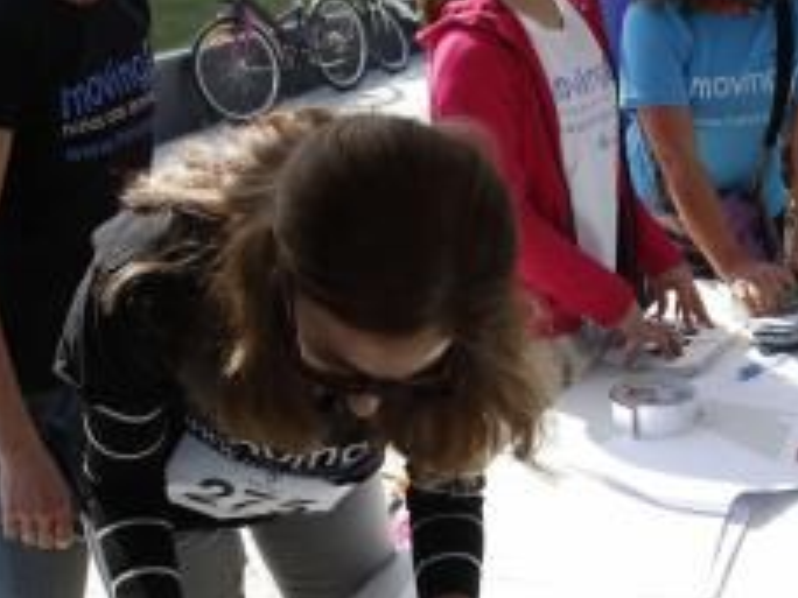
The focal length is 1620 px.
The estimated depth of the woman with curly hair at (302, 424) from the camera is 1.60 meters.
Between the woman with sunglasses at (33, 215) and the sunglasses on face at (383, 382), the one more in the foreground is the sunglasses on face.
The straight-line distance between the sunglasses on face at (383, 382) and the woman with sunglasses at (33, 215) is 0.71 meters.
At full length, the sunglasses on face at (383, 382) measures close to 0.14 meters.
